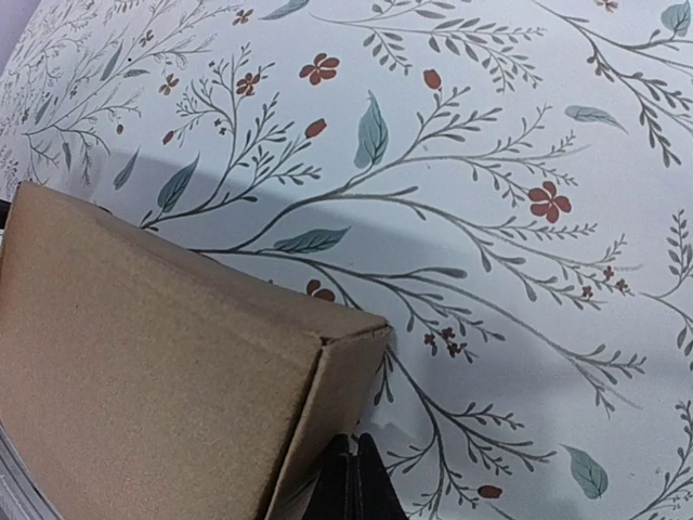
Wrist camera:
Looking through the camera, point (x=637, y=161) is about 0.100 metres away.
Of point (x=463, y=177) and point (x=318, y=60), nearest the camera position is point (x=463, y=177).
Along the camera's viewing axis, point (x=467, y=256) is 0.116 metres out.
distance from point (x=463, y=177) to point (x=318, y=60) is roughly 0.081 metres
